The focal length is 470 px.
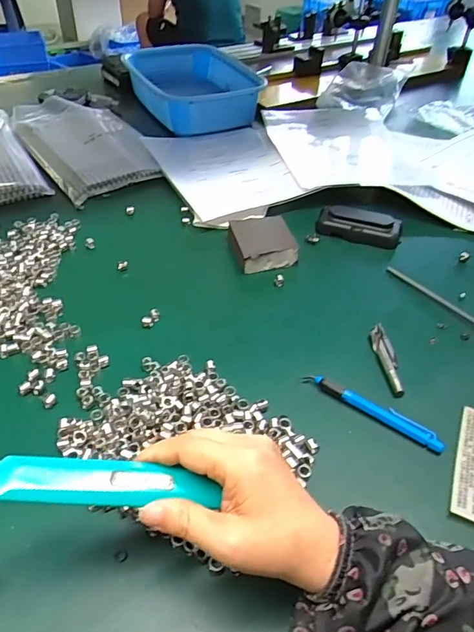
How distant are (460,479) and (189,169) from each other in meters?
0.561

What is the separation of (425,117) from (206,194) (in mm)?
550

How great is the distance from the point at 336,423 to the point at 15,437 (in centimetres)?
27.3

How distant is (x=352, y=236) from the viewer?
60.6 cm

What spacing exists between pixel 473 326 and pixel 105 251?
430 mm

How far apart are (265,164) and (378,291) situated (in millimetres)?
307

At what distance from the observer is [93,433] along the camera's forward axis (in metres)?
0.372

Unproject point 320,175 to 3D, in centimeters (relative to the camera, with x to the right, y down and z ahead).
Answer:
(18.7, -31.4, 104.5)

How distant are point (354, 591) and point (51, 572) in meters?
0.195

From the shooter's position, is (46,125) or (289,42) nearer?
(46,125)

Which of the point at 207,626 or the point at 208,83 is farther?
the point at 208,83

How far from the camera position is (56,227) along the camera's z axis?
0.601 meters

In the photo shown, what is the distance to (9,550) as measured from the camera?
0.316 metres

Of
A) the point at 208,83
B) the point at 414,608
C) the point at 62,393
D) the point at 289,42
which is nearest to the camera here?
the point at 414,608

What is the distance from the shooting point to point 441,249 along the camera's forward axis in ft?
2.020

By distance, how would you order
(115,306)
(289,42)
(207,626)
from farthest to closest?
(289,42) → (115,306) → (207,626)

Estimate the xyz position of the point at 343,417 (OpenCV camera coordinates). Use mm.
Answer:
(93, 88, 406)

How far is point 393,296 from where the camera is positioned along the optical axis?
54.0 cm

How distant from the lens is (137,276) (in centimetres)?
55.1

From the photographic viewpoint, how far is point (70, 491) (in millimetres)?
254

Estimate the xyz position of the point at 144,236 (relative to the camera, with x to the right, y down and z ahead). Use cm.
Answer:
(-12.1, -10.4, 61.1)

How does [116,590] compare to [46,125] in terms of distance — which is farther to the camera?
[46,125]

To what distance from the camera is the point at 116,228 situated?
62.5cm
